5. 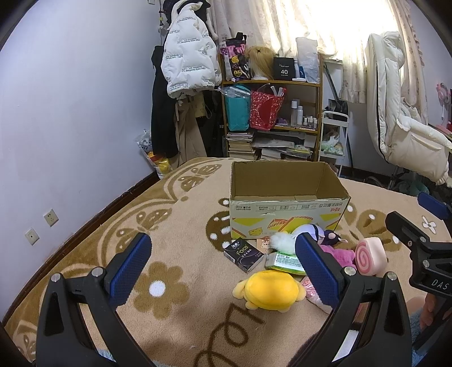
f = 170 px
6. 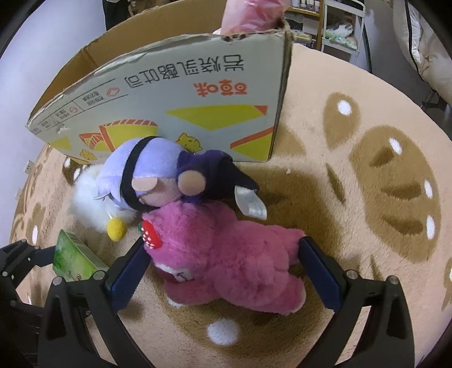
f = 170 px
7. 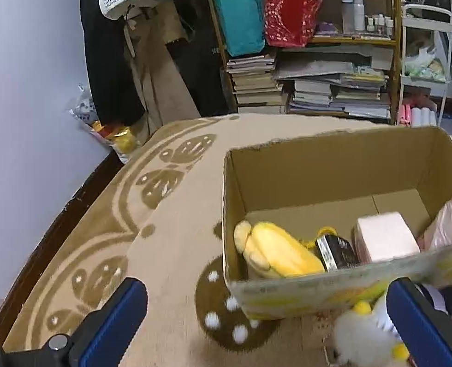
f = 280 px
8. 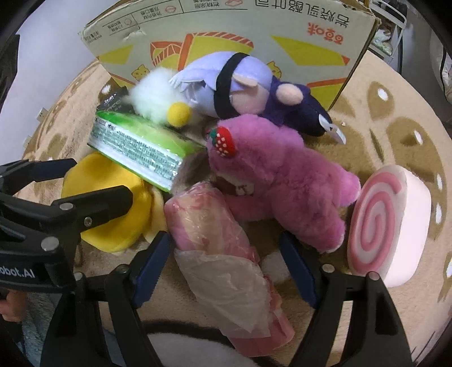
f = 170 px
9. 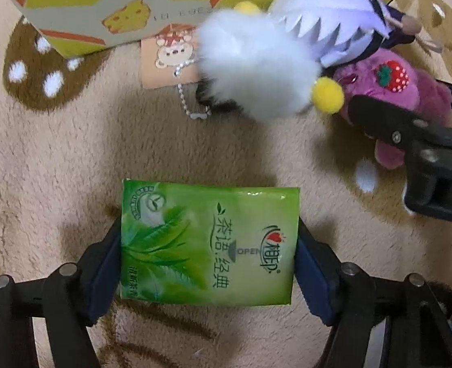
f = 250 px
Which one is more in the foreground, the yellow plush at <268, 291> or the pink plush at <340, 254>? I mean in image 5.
yellow plush
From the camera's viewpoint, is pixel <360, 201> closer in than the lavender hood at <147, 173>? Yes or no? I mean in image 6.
no
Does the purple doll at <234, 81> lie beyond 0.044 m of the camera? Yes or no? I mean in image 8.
yes
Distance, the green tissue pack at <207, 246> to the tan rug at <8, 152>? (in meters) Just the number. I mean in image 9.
0.143
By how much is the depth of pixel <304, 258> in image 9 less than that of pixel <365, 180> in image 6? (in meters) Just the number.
0.027
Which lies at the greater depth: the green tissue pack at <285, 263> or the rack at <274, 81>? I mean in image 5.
rack
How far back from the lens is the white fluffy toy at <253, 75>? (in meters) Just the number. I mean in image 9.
0.088
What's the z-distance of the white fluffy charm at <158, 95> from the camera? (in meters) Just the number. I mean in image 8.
0.093
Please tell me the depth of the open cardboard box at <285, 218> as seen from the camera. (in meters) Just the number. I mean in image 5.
0.311
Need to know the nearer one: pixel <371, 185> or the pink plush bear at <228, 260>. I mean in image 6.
pink plush bear at <228, 260>
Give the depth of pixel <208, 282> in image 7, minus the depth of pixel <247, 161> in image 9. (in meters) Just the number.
0.178
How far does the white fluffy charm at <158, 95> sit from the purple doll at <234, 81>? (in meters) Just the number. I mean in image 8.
0.050
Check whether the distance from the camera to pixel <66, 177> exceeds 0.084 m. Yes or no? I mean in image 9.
yes
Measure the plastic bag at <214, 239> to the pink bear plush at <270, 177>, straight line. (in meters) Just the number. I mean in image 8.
0.045
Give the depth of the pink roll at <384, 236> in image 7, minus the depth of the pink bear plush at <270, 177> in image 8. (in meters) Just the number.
0.152
